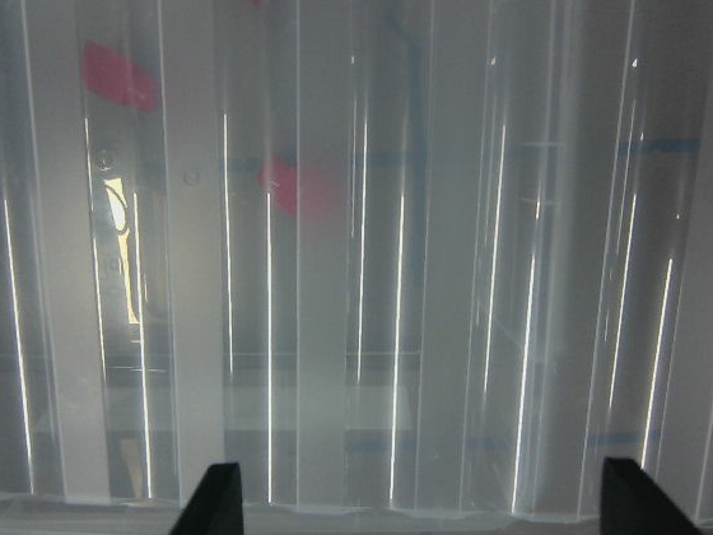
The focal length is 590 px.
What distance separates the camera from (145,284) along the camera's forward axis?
293 mm

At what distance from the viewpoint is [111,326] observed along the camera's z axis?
29.9cm

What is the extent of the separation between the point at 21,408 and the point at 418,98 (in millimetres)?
257

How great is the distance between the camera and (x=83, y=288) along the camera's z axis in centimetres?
29.5

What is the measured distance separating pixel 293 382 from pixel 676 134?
220 mm

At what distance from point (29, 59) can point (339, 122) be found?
14.5cm

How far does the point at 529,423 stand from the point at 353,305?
0.11 metres

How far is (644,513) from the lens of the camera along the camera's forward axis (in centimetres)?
12.0

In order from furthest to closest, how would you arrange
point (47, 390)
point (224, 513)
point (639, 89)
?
point (47, 390), point (639, 89), point (224, 513)

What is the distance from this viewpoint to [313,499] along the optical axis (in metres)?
0.32

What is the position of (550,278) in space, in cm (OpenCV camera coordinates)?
(9.5, 0.5, 28.4)

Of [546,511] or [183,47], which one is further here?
[546,511]

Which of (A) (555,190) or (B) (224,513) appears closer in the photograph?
(B) (224,513)

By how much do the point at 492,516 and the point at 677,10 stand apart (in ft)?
0.87

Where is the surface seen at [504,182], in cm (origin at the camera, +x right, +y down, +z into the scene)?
(7.0, -4.0, 27.5)

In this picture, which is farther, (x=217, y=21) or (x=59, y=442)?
(x=59, y=442)

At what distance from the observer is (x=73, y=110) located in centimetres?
27.6

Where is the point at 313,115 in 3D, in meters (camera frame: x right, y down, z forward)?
(-0.020, -0.070, 0.272)

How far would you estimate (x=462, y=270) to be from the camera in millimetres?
286

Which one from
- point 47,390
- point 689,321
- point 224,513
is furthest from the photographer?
point 47,390

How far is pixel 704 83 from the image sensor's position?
260 millimetres

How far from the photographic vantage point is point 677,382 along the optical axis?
0.959 ft

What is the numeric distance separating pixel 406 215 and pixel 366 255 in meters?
0.03
